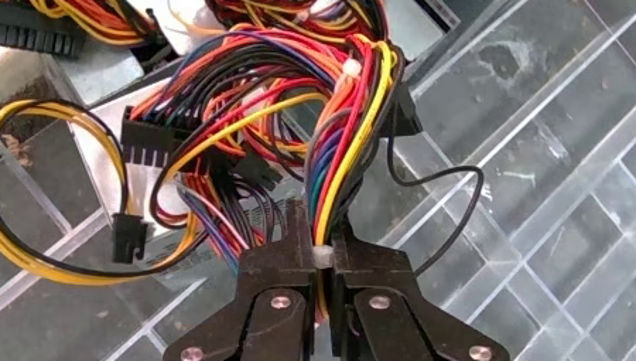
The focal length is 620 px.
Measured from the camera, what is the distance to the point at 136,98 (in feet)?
0.983

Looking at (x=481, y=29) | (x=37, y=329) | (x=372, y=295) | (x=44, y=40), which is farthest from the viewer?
(x=481, y=29)

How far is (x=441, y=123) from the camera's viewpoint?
543 millimetres

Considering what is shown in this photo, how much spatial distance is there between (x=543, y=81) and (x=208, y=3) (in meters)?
0.380

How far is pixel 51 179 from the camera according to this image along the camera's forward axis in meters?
0.431

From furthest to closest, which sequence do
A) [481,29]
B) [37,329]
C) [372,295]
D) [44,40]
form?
[481,29] → [37,329] → [44,40] → [372,295]

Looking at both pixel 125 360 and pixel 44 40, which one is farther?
pixel 125 360

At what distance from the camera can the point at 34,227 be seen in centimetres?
42.2

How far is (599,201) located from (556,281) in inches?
3.43

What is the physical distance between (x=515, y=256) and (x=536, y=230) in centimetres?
3.4

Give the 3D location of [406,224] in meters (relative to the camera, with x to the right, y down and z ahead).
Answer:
(0.071, 0.036, 0.509)

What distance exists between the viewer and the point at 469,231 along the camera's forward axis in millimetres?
527

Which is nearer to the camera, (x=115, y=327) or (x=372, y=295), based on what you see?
(x=372, y=295)

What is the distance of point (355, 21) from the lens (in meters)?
0.322

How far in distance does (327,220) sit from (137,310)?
0.323 meters

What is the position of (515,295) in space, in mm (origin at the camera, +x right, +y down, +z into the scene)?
(163, 96, 519)

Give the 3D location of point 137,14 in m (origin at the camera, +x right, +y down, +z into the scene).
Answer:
(-0.089, -0.081, 0.301)

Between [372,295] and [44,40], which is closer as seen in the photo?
[372,295]

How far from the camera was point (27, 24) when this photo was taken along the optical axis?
283mm

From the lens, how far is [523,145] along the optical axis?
0.568m

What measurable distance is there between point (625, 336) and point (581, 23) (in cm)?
29.7

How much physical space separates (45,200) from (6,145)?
0.048 m

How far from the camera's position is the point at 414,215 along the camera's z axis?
513 mm
